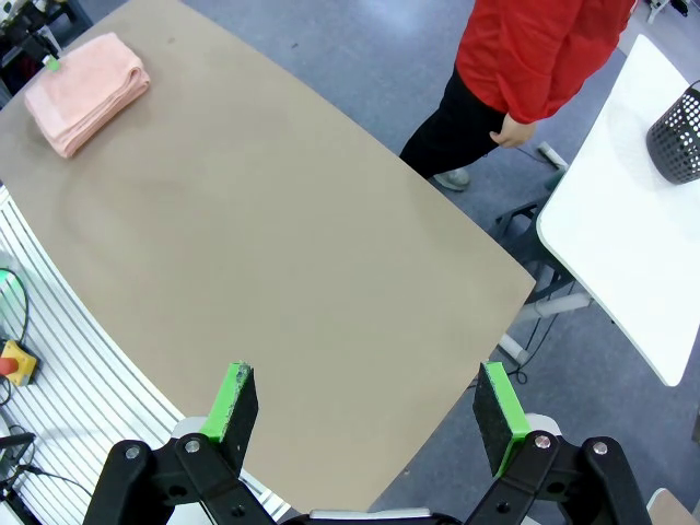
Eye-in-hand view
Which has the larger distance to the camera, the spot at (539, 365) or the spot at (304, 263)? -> spot at (539, 365)
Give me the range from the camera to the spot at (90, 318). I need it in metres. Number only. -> 0.718
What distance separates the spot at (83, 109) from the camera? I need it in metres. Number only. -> 0.617
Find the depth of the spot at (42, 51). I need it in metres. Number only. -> 0.556
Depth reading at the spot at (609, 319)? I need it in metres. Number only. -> 1.769
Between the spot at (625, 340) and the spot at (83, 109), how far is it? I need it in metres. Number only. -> 2.421
